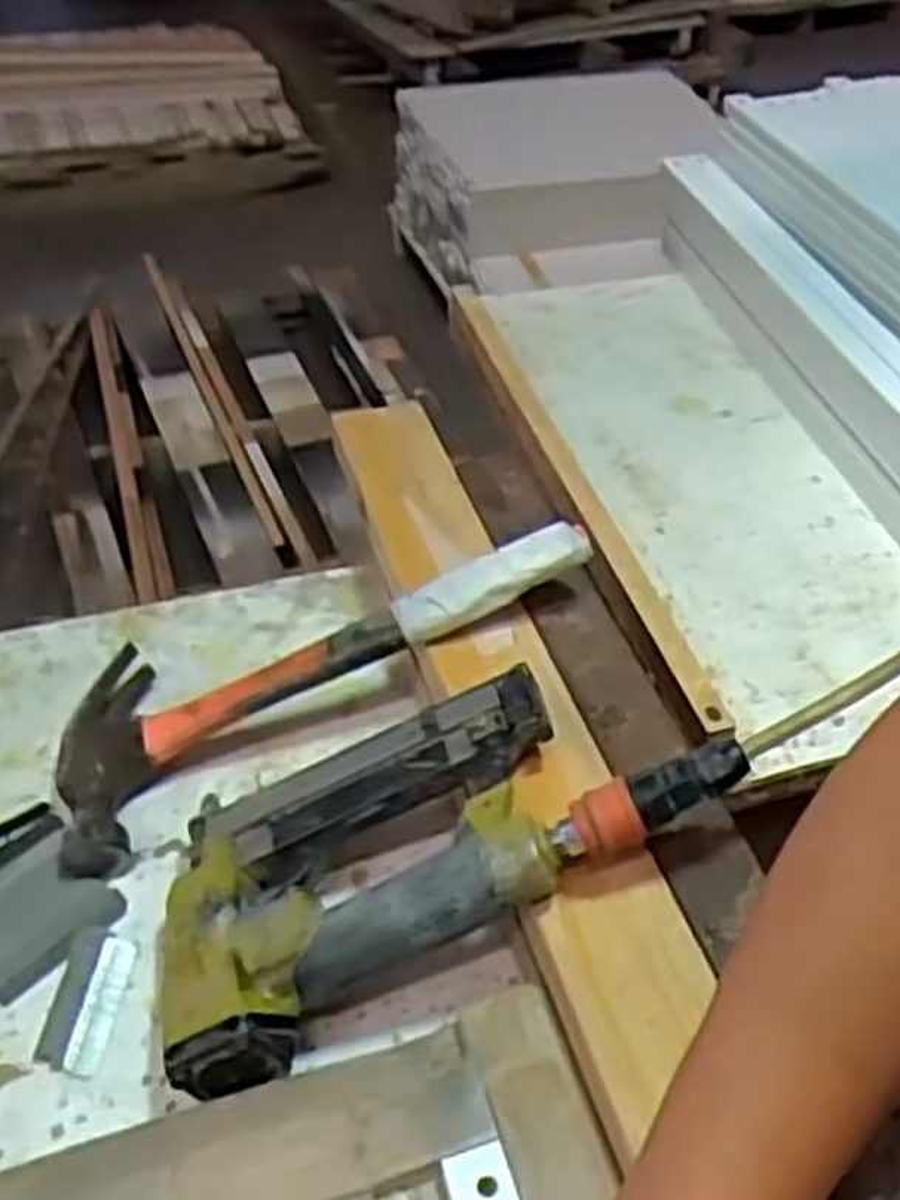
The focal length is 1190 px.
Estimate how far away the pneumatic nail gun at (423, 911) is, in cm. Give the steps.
Edges: (169, 889), (639, 851)
Actual size ≈ 21.5 cm
Apparent size = √((639 − 169)² + (889 − 851)²) = 472 px
Depth = focal length × actual size ÷ apparent size = 1190 × 21.5 ÷ 472 = 54.2 cm
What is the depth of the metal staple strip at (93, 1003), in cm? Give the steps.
Edges: (112, 931), (61, 1072)
Actual size ≈ 6.6 cm
Apparent size = √((112 − 61)² + (1072 − 931)²) = 150 px
Depth = focal length × actual size ÷ apparent size = 1190 × 6.6 ÷ 150 = 52.4 cm
